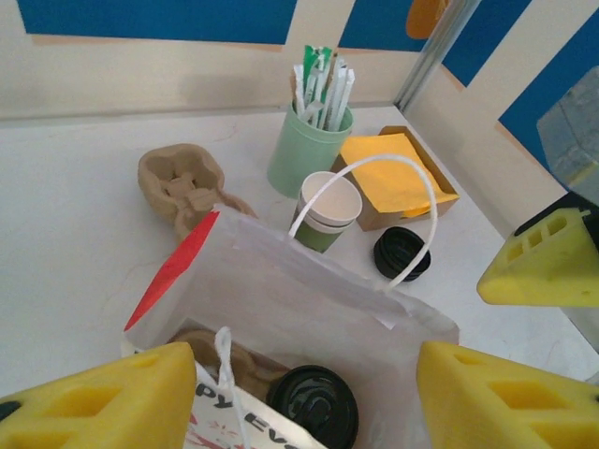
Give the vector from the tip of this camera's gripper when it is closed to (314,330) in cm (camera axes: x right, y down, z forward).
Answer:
(1.3, 7.0, 26.7)

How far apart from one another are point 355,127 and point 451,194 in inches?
10.50

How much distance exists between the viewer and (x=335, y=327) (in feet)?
1.13

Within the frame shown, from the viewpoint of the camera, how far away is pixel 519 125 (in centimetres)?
76.6

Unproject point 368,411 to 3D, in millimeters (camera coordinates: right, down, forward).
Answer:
(68, 187, 365)

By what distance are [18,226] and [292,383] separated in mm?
415

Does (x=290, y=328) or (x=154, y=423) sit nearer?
(x=154, y=423)

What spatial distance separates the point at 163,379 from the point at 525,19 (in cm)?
91.5

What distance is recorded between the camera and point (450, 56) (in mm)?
871

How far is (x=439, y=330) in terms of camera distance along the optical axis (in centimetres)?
28.2

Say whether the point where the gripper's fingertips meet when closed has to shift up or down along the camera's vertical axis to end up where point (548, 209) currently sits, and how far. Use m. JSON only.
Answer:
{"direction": "up", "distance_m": 0.042}

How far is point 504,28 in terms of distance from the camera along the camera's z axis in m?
0.76

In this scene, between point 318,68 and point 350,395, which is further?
point 318,68

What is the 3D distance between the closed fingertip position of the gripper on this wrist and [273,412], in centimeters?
13.7

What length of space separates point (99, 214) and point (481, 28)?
0.85m

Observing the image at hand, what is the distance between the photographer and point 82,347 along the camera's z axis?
16.53 inches

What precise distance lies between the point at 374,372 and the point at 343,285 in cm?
13.3

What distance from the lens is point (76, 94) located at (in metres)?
0.61

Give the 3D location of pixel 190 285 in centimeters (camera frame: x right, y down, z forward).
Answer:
(-10.6, 6.0, 35.6)

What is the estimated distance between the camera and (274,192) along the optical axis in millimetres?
652

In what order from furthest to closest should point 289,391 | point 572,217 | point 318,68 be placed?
point 318,68, point 289,391, point 572,217

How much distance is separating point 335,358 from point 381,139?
51.7 cm

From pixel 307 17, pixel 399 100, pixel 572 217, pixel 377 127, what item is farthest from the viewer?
pixel 399 100

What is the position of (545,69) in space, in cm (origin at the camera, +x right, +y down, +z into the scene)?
(47.7, -30.0, 70.8)

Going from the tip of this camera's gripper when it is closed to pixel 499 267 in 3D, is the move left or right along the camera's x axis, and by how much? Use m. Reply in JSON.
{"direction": "right", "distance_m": 0.103}

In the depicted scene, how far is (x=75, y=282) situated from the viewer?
45.9 cm
